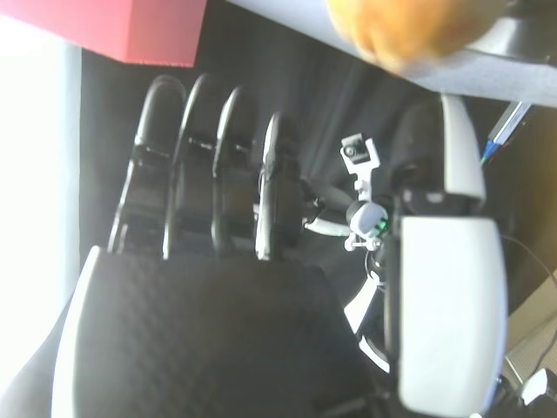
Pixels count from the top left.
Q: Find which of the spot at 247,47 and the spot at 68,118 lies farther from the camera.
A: That's the spot at 247,47.
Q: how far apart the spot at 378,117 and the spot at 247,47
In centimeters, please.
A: That's roughly 43.0 centimetres.
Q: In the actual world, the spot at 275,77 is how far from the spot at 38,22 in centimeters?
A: Close to 76.6 centimetres.
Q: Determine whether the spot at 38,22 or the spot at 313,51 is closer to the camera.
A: The spot at 38,22 sits closer.
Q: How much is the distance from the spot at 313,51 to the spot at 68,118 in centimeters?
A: About 66.5 centimetres.
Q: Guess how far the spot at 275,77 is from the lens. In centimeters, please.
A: It's 84.5 centimetres away.
